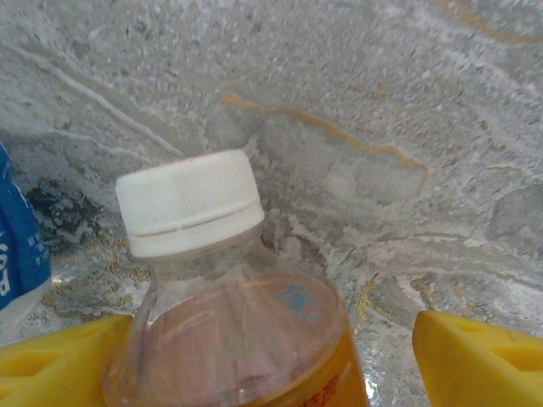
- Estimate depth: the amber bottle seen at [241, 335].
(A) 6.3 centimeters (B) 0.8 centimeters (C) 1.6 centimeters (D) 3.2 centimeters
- A
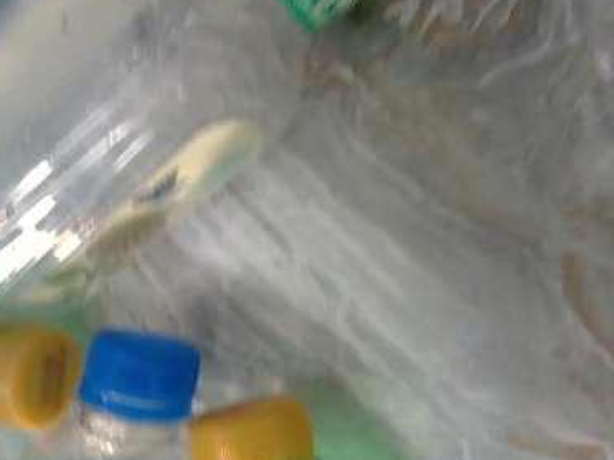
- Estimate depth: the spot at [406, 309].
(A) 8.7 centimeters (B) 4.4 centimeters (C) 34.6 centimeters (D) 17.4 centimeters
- D
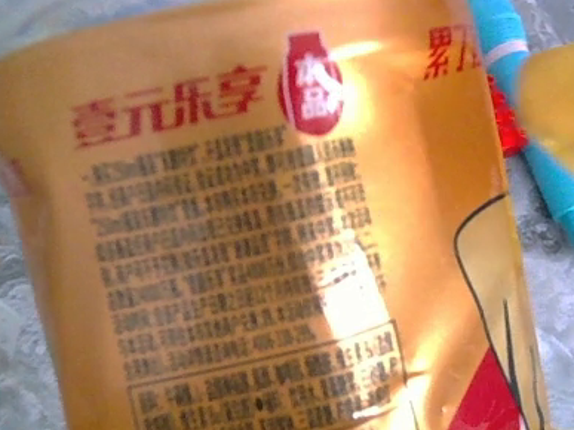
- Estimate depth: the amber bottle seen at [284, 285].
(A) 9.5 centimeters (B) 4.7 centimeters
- B
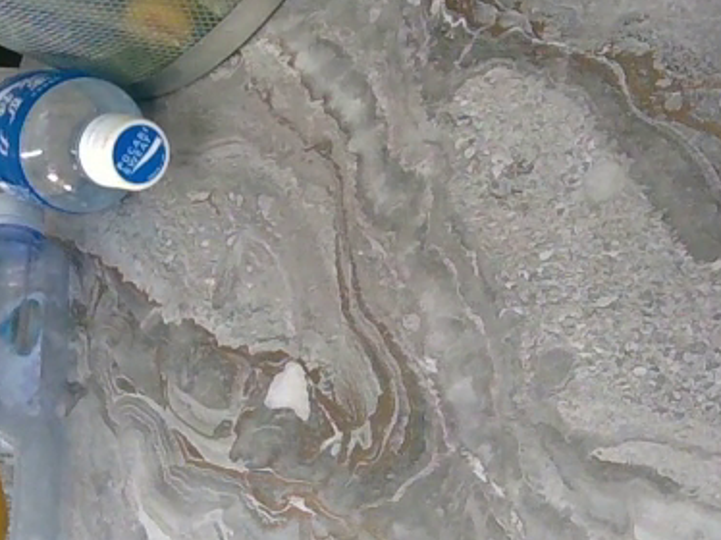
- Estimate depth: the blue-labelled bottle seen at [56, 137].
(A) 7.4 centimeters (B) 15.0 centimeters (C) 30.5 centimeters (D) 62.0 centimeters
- C
